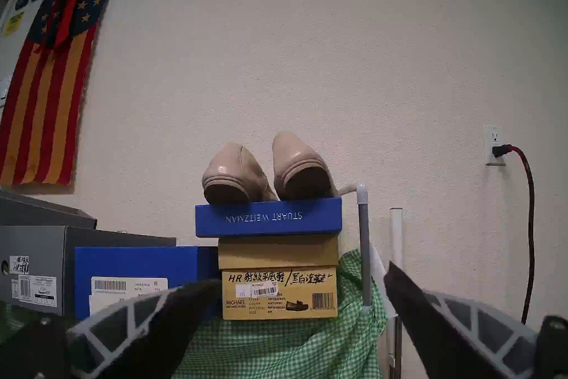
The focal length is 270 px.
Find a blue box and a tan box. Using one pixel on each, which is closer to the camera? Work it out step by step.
Blue box: at (310, 215), depth ~ 29.0 cm
Tan box: at (276, 278), depth ~ 32.5 cm
Comparison: 29.0 < 32.5
Closer to the camera: blue box
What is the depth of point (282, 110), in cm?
67.1
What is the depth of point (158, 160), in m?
0.659
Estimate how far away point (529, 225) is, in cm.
54.6
